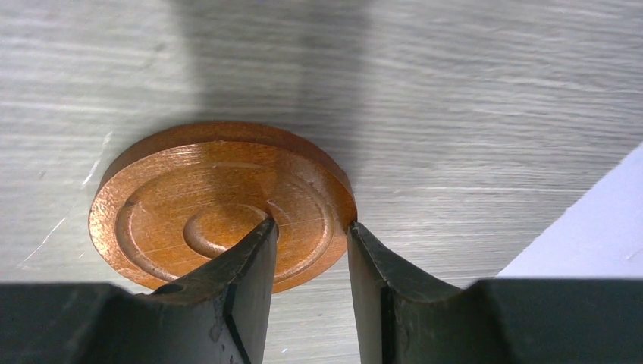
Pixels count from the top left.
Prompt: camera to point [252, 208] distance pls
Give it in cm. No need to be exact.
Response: 13 centimeters

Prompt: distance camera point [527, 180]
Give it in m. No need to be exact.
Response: 0.16 meters

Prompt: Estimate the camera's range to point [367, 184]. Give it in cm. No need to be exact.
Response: 15 centimeters

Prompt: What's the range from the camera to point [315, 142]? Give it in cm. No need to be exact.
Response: 12 centimeters

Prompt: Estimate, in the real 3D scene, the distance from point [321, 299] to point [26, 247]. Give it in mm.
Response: 161 millimeters

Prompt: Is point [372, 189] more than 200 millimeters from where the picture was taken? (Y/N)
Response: N

